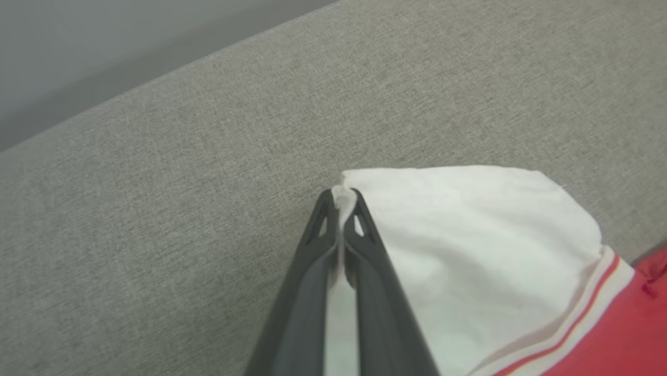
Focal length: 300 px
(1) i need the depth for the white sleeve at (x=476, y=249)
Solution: 12.5 cm
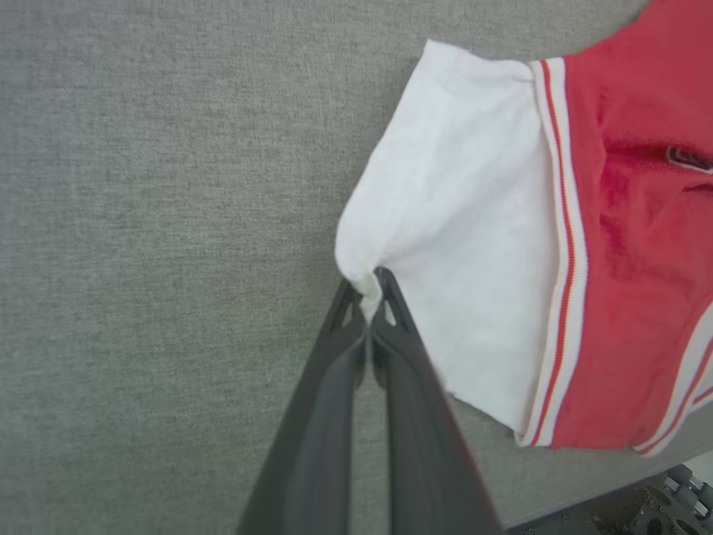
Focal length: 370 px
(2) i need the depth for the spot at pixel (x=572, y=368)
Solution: 15.2 cm
